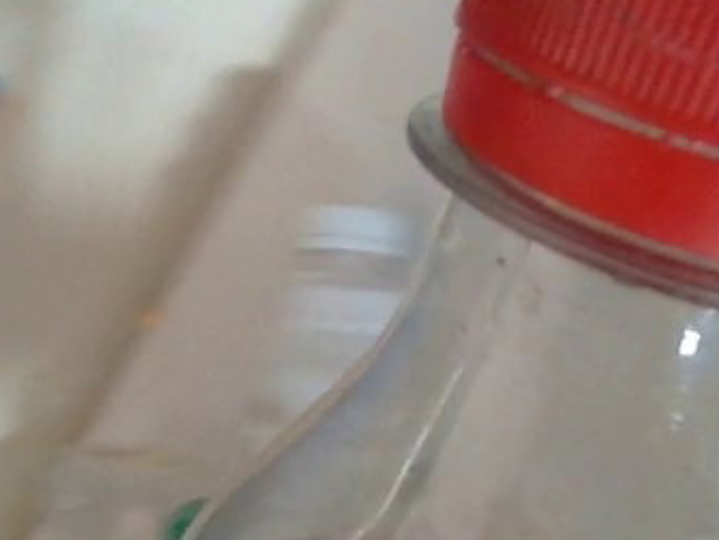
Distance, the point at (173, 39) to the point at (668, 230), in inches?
They're about 16.2 in apart.

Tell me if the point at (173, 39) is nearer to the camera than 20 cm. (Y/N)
N

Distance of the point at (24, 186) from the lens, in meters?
0.464 m from the camera.

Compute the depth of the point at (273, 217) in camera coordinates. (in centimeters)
It's roughly 46.1 cm from the lens.

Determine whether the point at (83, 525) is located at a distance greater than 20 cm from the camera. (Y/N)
Y

